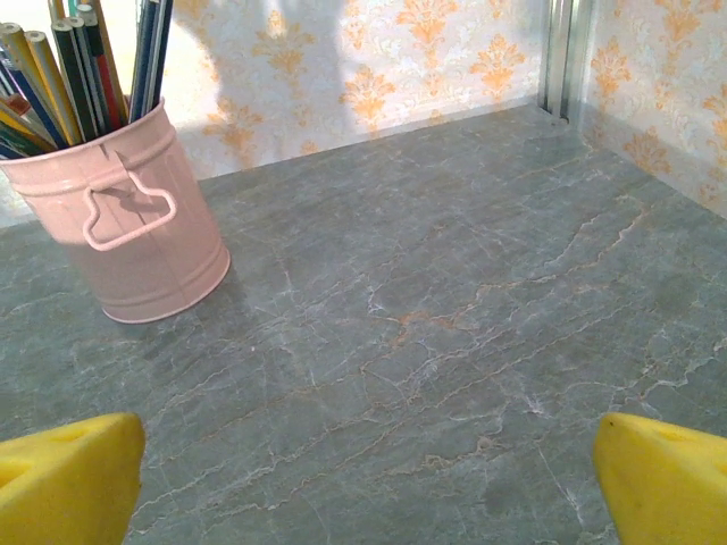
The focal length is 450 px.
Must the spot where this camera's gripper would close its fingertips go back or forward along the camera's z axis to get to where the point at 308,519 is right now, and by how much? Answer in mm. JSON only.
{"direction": "forward", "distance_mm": 78}

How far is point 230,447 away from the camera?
20.2 cm

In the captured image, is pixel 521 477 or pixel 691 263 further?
pixel 691 263

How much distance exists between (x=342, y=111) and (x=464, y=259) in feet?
0.849

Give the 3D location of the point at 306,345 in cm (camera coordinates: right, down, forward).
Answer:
(-3.4, 4.2, 24.5)

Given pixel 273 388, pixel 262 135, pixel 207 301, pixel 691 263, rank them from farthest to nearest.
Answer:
pixel 262 135 > pixel 207 301 > pixel 691 263 > pixel 273 388

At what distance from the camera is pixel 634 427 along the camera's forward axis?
0.082 metres

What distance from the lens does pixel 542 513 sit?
0.525 ft

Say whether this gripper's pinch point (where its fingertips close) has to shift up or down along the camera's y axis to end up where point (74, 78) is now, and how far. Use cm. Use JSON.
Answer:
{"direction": "up", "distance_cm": 11.8}

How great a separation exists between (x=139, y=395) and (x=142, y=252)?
80 mm

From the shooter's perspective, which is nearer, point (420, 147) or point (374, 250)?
point (374, 250)

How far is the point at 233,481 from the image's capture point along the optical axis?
0.189 m

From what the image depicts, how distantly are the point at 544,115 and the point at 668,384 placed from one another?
0.321 metres

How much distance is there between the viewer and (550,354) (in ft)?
0.701

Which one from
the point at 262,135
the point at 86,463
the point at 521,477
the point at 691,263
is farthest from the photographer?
the point at 262,135

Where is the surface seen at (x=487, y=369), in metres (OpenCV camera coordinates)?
(0.057, 0.048, 0.213)

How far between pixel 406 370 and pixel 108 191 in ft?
0.587

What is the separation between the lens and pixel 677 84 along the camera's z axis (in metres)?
0.353

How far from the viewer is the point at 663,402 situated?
186 mm

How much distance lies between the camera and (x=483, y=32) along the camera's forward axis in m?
0.449

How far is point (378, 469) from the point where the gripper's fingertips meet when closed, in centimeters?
10.1

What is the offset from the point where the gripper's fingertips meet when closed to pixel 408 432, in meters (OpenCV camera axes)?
(0.017, 0.036, 0.101)

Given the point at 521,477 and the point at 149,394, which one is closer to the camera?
the point at 521,477

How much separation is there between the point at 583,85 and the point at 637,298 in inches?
12.69

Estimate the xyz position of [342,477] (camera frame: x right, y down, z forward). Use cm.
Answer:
(-1.1, 8.6, 18.2)

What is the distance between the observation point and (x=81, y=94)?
0.199 m

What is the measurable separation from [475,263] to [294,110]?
28.0 centimetres
